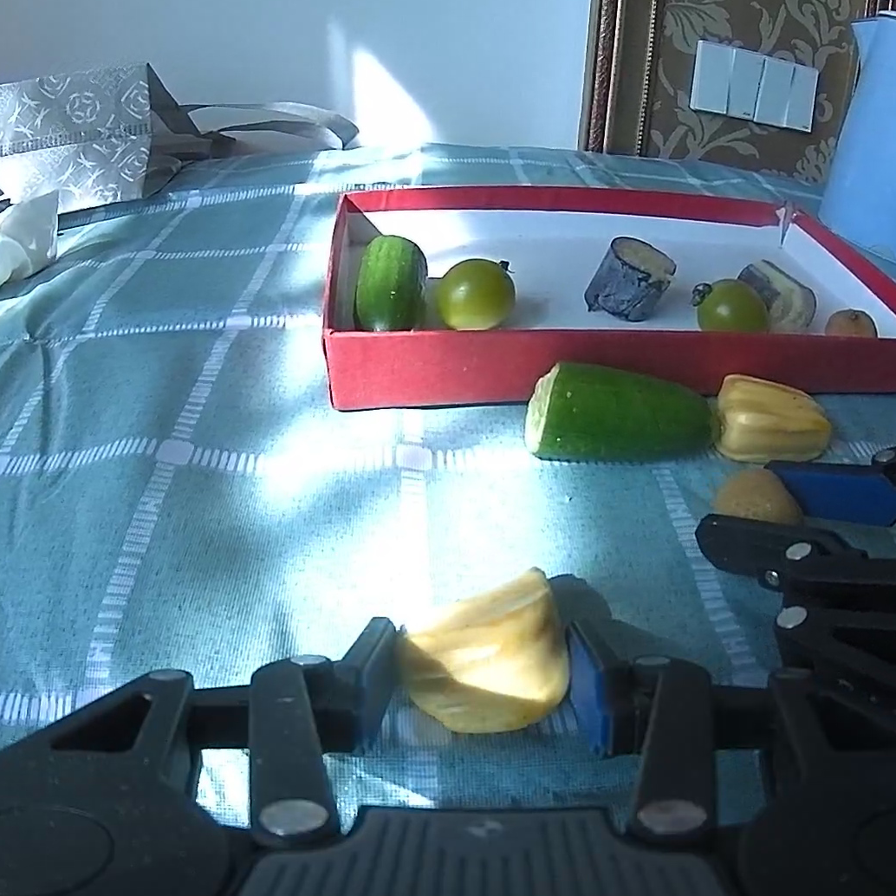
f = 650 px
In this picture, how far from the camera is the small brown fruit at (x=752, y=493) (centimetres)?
approximately 19.4 cm
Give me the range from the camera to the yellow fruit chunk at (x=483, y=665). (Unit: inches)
approximately 5.3 in
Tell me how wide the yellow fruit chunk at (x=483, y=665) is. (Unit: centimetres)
approximately 3.7 cm
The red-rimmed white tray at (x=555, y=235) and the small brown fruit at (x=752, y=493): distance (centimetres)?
approximately 25.3 cm
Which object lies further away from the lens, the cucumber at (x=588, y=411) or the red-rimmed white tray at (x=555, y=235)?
the red-rimmed white tray
